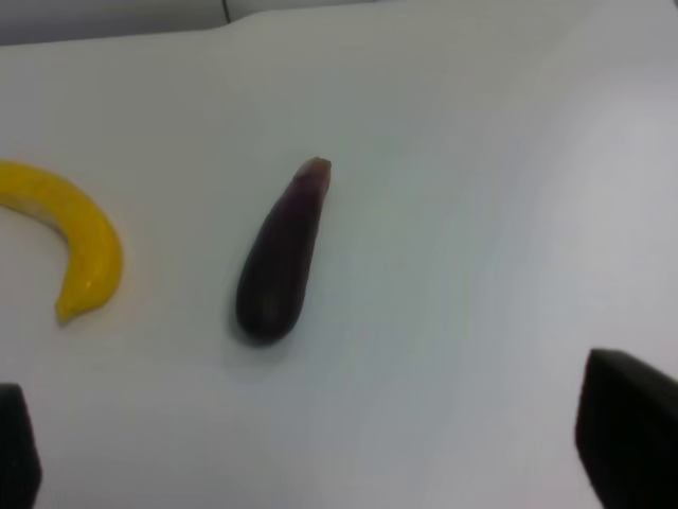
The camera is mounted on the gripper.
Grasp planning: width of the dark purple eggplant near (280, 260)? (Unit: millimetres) roughly 40 millimetres
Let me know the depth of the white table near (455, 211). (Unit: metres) roughly 0.476 metres
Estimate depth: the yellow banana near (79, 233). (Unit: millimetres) roughly 448 millimetres
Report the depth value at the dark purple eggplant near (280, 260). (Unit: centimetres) roughly 41.4 centimetres
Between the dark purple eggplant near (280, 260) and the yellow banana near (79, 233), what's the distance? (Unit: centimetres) roughly 14.5 centimetres
